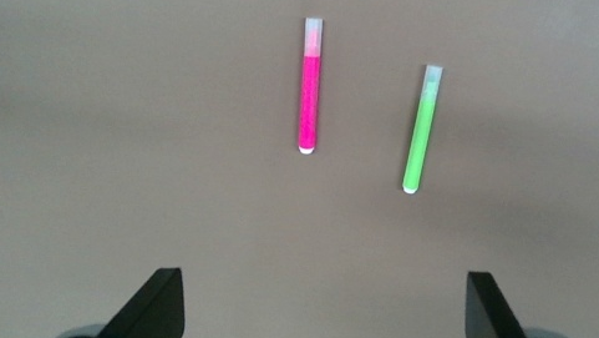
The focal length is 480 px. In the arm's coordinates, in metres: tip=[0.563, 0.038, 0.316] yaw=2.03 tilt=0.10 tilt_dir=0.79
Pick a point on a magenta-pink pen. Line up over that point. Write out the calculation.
Magenta-pink pen: pixel (310, 85)
Spot straight below the gripper: (336, 100)
Error right in the picture: about -0.023 m
Error up in the picture: about 0.016 m
Picture right, in the arm's axes = (cos(yaw), sin(yaw)) = (cos(2.03), sin(2.03)) = (-0.443, 0.896)
Picture up, in the arm's axes = (-sin(yaw), cos(yaw)) = (-0.896, -0.443)
Move = error right * picture right + error up * picture up = -0.023 * (-0.443, 0.896) + 0.016 * (-0.896, -0.443) = (-0.004, -0.028) m
New position = tip + move = (0.563, 0.038) + (-0.004, -0.028) = (0.559, 0.010) m
Length of the move = sqrt((-0.004)^2 + (-0.028)^2) = 0.028 m
Lined up before moving (within 0.02 m)? 0.028 >= 0.02, so no
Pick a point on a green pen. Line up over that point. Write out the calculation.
Green pen: pixel (422, 130)
Spot straight below the gripper: (336, 100)
Error right in the picture: about 0.085 m
Error up in the picture: about -0.030 m
Picture right, in the arm's axes = (cos(yaw), sin(yaw)) = (cos(2.03), sin(2.03)) = (-0.443, 0.896)
Picture up, in the arm's axes = (-sin(yaw), cos(yaw)) = (-0.896, -0.443)
Move = error right * picture right + error up * picture up = 0.085 * (-0.443, 0.896) + (-0.030) * (-0.896, -0.443) = (-0.011, 0.089) m
New position = tip + move = (0.563, 0.038) + (-0.011, 0.089) = (0.552, 0.127) m
Length of the move = sqrt((-0.011)^2 + 0.089^2) = 0.090 m
Lined up before moving (within 0.02 m)? 0.090 >= 0.02, so no
